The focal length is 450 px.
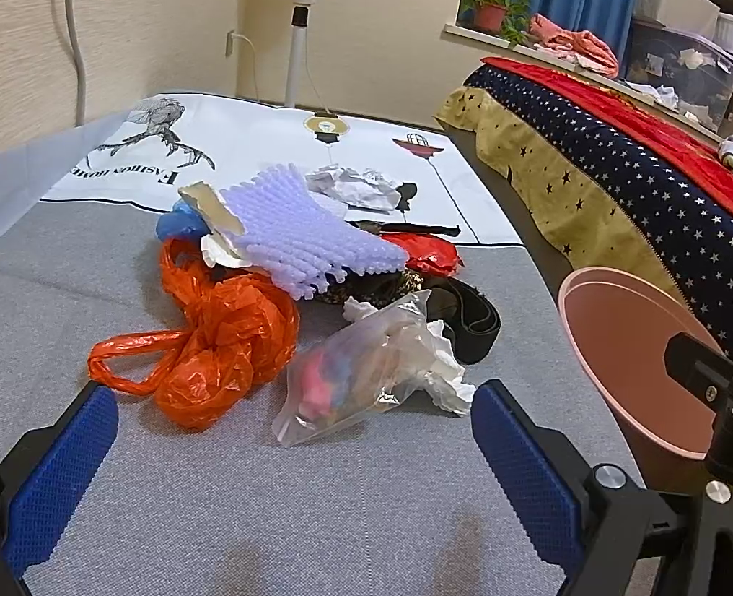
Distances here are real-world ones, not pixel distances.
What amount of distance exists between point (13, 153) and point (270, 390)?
11.53 inches

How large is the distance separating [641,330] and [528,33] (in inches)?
72.51

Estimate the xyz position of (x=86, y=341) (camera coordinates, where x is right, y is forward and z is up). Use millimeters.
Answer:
(-164, 225, -29)

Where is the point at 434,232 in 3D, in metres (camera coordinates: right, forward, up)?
(0.065, 0.416, 0.060)

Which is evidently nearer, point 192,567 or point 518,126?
point 192,567

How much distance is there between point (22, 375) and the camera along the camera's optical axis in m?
0.191

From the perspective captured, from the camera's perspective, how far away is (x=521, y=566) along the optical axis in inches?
7.26

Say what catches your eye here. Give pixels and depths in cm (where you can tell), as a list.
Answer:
- clear plastic bag (353, 372)
- red wrapper (428, 253): 33.1 cm
- grey fabric-covered desk (224, 545): 16.6 cm
- black elastic band (472, 317)
- lilac knitted cloth (311, 235): 26.6 cm
- crumpled orange plastic bag (217, 342): 22.0 cm

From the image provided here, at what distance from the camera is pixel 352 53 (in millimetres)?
1462

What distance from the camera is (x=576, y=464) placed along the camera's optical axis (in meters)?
0.076

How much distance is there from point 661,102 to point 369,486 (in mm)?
2323

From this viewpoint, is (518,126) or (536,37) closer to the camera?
(518,126)

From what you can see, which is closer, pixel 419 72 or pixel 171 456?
pixel 171 456

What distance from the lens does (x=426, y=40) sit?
146.5 centimetres

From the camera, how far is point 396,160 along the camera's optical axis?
0.550 m

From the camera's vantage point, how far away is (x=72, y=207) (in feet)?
1.057

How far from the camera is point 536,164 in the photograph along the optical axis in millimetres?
799

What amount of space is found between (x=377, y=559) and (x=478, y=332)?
159mm
